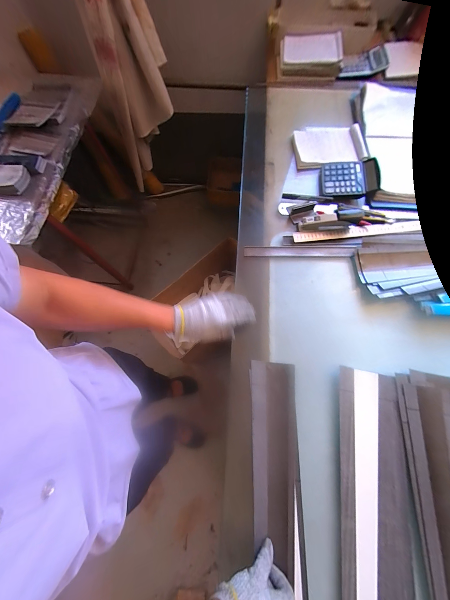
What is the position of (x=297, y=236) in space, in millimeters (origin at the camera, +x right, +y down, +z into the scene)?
(193, -169, 568)

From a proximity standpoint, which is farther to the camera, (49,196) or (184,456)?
(184,456)

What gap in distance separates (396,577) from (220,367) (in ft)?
2.859

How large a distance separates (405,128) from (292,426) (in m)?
1.072

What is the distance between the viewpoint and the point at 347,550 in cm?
36.6

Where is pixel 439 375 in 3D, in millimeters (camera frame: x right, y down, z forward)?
(470, 168, 460)

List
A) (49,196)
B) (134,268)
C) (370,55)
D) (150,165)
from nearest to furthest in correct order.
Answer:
1. (49,196)
2. (370,55)
3. (150,165)
4. (134,268)

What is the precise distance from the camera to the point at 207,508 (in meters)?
1.036

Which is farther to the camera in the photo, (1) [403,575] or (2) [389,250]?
(2) [389,250]

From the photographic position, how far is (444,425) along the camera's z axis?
17.05 inches

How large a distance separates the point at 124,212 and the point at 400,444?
1736 millimetres

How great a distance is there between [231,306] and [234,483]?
113.9cm

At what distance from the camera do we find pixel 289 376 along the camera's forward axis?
466 mm

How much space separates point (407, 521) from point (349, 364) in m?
0.279

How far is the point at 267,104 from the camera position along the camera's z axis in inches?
32.12

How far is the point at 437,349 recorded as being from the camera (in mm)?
492

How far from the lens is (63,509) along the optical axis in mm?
192

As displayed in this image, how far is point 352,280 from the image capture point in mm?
561

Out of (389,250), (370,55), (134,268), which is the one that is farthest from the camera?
(134,268)

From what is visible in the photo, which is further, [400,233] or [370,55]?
[370,55]

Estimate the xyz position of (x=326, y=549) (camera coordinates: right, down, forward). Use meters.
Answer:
(0.181, 0.450, 0.372)

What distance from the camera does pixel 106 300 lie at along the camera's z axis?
0.373m

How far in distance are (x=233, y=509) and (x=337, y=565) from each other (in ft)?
2.876
